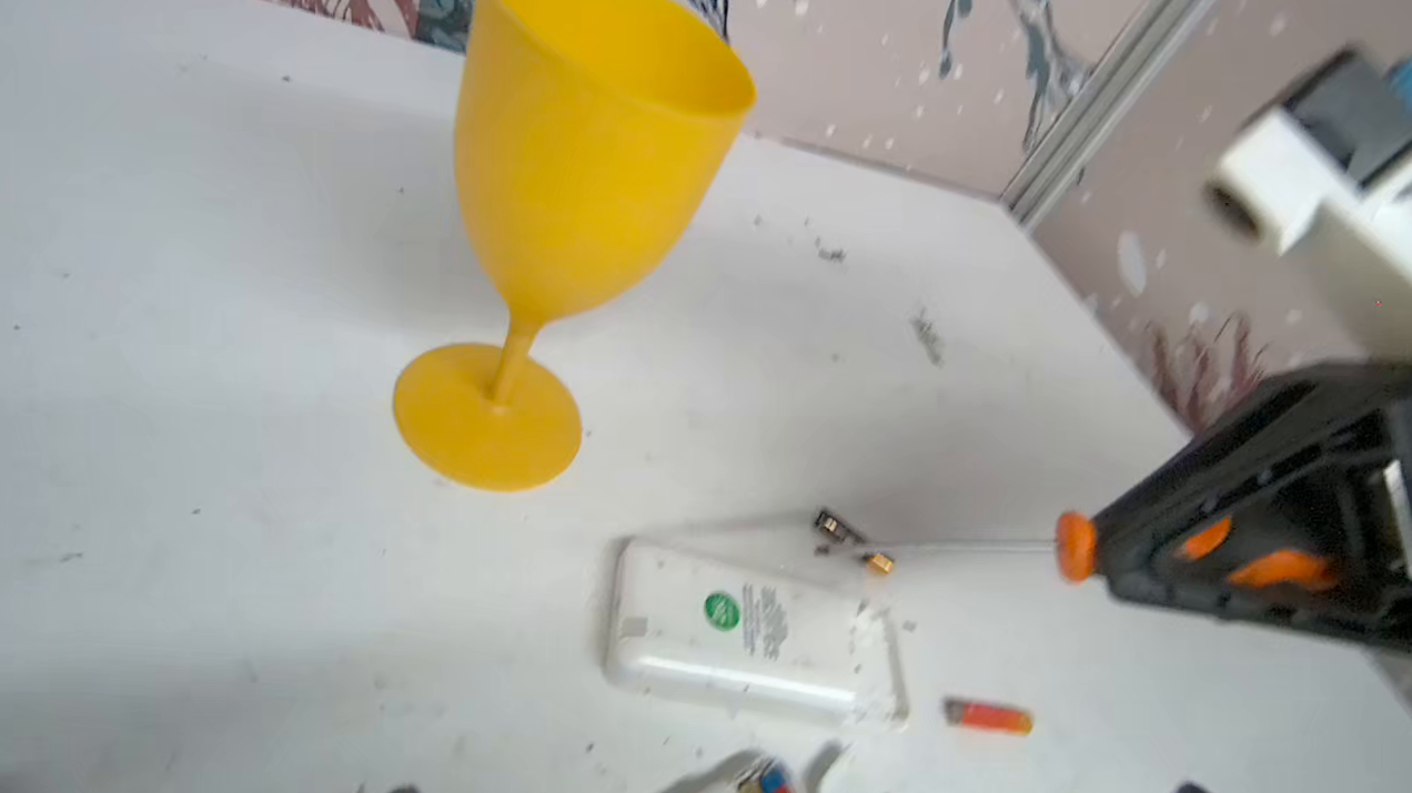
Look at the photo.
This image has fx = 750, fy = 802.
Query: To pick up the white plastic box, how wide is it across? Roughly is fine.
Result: 52 millimetres
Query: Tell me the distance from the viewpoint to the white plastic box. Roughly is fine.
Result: 277 millimetres
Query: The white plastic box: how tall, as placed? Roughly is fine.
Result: 19 millimetres
